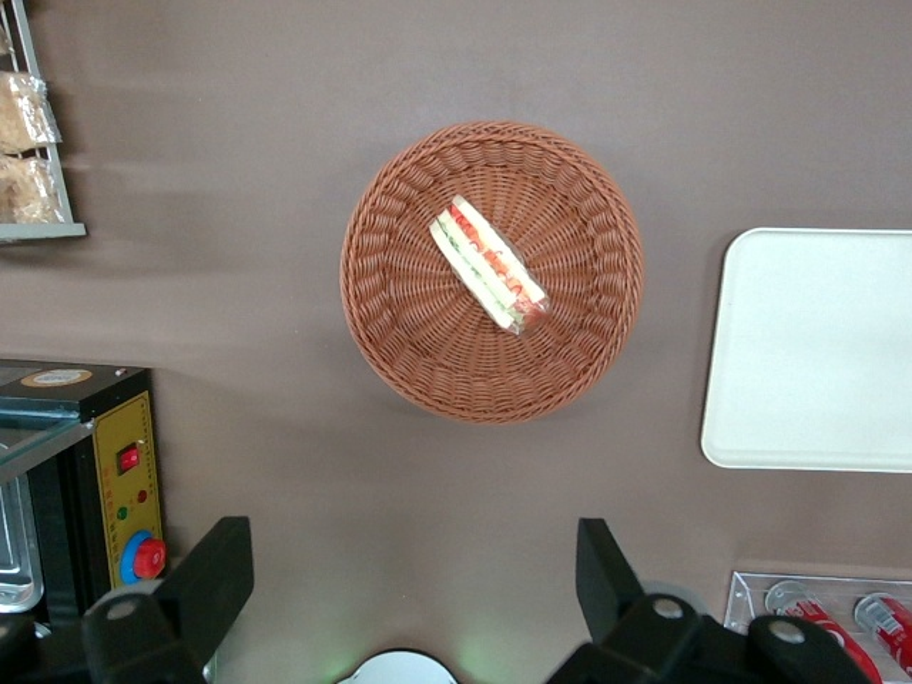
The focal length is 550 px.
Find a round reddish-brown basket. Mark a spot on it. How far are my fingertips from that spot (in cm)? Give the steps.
Where the fingertips would meet: at (418, 526), depth ≈ 16.3 cm
Round reddish-brown basket: at (399, 312), depth ≈ 59.3 cm
Ahead = object depth − fingertip depth = 59.3 − 16.3 = 43.0 cm
Right of the fingertips ≈ -5.2 cm
Down from the fingertips ≈ -9.2 cm
Straight-line distance = √(ahead² + right² + down²) = √(43.0² + (-5.2)² + (-9.2)²) = 44.3 cm
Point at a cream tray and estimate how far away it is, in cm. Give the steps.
Pixel: (821, 351)
Edges: (805, 469), (811, 229)
Size in the image = √((811 − 805)² + (469 − 229)²) = 240 px
Real size ≈ 26.8 cm
Distance from the camera = focal length × real size ÷ size in the image = 550 × 26.8 ÷ 240 = 61.4 cm
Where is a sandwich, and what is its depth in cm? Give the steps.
Pixel: (489, 267)
Edges: (465, 283), (509, 247)
Size in the image = √((509 − 465)² + (283 − 247)²) = 57 px
Real size ≈ 5.0 cm
Distance from the camera = focal length × real size ÷ size in the image = 550 × 5.0 ÷ 57 = 48.2 cm
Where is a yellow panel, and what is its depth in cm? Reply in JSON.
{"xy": [107, 472], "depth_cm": 55.2}
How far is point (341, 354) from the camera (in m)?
0.618
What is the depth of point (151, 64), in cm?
55.4
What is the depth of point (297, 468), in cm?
65.4
